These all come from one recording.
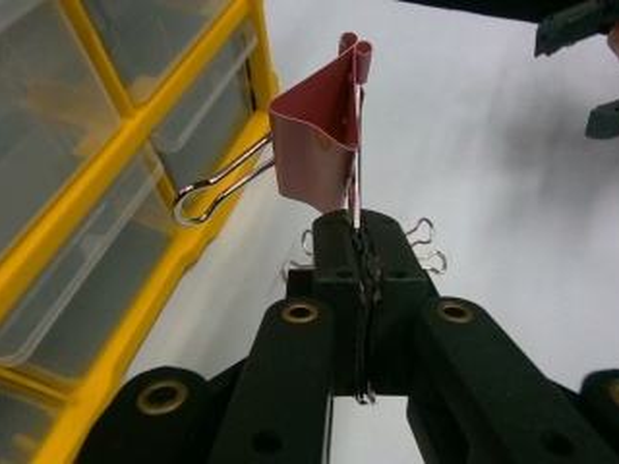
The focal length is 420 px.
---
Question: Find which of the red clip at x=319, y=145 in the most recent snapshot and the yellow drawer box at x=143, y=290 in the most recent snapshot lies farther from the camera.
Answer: yellow drawer box

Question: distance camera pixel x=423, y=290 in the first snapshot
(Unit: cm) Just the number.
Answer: 8.0

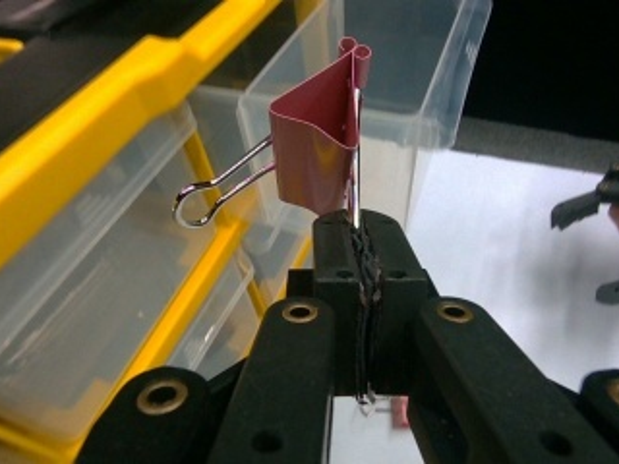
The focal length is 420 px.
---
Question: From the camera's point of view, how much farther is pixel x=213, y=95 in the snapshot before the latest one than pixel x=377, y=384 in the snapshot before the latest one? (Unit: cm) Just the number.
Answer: 16.9

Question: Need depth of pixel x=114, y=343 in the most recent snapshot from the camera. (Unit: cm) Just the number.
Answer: 16.8

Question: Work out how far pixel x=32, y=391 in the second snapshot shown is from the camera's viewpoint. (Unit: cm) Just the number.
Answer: 13.8

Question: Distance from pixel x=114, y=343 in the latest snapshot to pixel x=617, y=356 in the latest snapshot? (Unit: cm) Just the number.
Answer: 40.9

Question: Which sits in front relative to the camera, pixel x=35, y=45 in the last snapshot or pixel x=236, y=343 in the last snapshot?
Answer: pixel x=35, y=45 in the last snapshot

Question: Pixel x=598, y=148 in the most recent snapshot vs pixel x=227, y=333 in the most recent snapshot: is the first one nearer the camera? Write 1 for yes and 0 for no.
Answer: 0

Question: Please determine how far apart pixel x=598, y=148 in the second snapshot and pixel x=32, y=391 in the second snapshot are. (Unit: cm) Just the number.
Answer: 158.0

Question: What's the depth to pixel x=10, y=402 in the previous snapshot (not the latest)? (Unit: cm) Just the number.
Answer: 18.5

